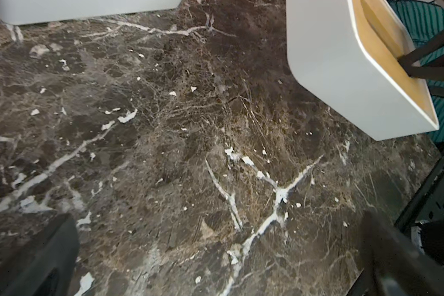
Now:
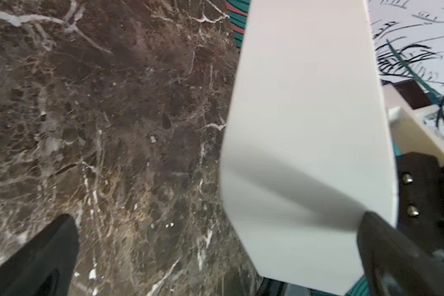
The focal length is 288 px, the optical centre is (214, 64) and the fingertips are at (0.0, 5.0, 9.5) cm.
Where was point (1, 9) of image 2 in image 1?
[178, 29]
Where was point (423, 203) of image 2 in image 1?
out of view
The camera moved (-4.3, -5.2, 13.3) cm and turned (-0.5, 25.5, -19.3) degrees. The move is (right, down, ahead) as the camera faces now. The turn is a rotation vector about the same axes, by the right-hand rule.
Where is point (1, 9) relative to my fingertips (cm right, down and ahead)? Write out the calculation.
In image 1: (178, 29)
Lens distortion: small
Without the rotation = (178, 29) rotated by (0.5, -25.5, 19.3) degrees = (50, -15)
Disparity in x = 50 - 1 = 49 px
Pixels from centre = 50 - 214 = -164 px
Depth = (focal length * move right - pixels from centre * move ahead) / disparity = (288 * (-4.3) - (-164) * 13.3) / 49 = (-1238.4 - (-2181.2)) / 49 = 942.8 / 49 = 19.2 cm
Right of the camera: about -14.1 cm
Down from the camera: about -3.5 cm
From the fingertips = (right, down, depth) - fingertips = (-14.1, -3.5, 19.2) - (0.0, 5.0, 9.5) = (-14.1, -8.5, 9.7) cm
If I closed now, would that point be between the fingertips? no
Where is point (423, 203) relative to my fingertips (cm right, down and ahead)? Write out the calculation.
In image 1: out of view, so can't triangulate
Estimated depth: about 18.7 cm
Right of the camera: about 13.6 cm
Down from the camera: about 8.5 cm
From the fingertips = (right, down, depth) - fingertips = (13.6, 8.5, 18.7) - (0.0, 5.0, 9.5) = (13.6, 3.5, 9.2) cm
If I closed now, would that point be between the fingertips? no
